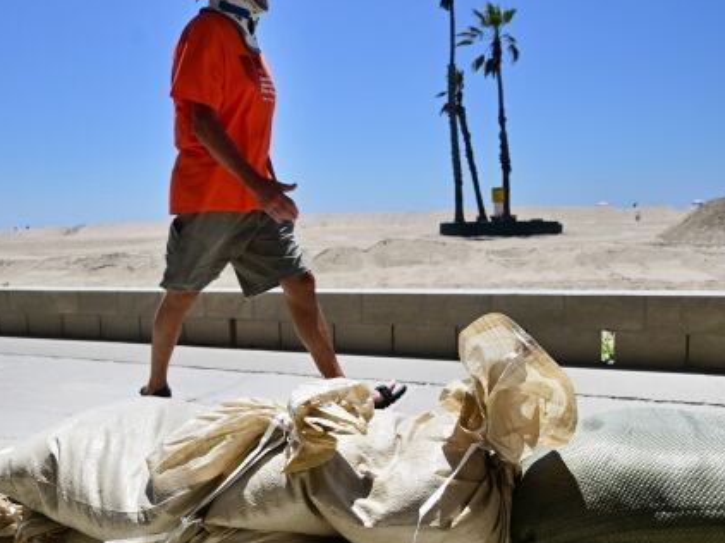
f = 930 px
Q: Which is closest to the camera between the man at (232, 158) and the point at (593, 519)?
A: point at (593, 519)
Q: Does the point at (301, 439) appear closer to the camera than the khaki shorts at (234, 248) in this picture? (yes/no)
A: yes
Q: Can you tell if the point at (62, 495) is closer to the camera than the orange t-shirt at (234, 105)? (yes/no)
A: yes
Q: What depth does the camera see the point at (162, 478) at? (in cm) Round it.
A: 186
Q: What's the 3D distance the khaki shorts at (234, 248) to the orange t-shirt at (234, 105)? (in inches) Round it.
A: 20
